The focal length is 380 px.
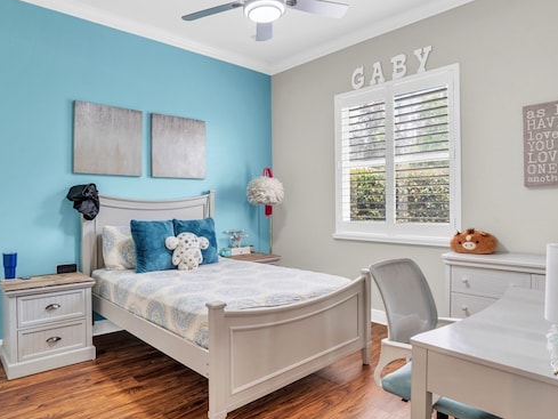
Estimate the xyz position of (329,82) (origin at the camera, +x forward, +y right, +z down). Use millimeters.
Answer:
(4306, 557, -1426)

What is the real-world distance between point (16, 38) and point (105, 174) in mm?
1283

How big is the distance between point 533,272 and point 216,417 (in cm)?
218

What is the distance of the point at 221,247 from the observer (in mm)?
4454

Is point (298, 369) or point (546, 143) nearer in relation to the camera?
point (298, 369)

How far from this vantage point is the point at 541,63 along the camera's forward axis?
9.55 ft

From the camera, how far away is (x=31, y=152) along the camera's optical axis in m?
3.05

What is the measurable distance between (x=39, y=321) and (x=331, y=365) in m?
2.16

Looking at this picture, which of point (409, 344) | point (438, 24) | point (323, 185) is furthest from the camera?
point (323, 185)

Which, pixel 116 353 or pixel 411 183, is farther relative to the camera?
pixel 411 183

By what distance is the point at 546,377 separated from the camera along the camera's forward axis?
1056 millimetres

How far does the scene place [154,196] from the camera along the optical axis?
383 cm

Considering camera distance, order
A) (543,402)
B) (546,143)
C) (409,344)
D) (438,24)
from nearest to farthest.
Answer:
(543,402), (409,344), (546,143), (438,24)

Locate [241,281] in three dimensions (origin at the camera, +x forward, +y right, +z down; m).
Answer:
(2.83, -0.29, 0.54)

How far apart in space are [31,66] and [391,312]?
332cm

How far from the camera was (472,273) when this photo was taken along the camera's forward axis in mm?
2868

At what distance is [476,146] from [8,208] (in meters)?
3.86

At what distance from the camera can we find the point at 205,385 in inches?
98.8

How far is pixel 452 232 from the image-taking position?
11.1 feet

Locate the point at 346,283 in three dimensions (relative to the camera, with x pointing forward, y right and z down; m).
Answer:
(2.80, 0.48, 0.54)

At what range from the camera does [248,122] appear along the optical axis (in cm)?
474

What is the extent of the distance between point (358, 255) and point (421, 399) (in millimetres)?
2788
